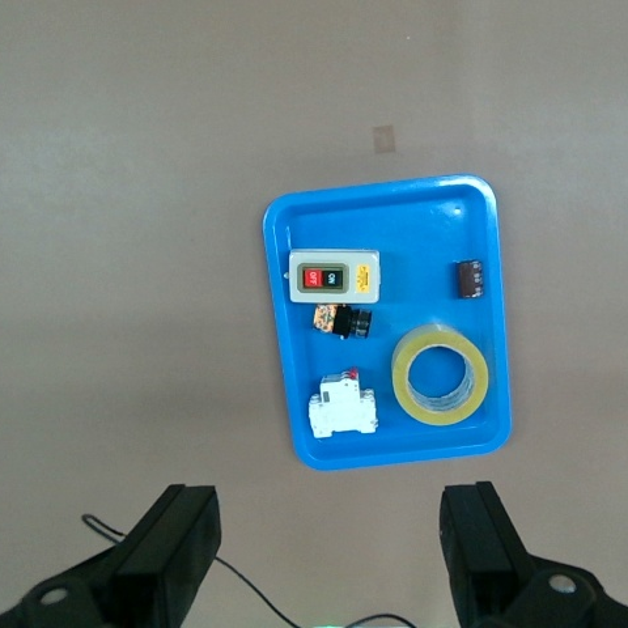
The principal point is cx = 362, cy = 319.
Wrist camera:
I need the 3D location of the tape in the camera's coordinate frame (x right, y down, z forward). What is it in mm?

(110, 102, 598)

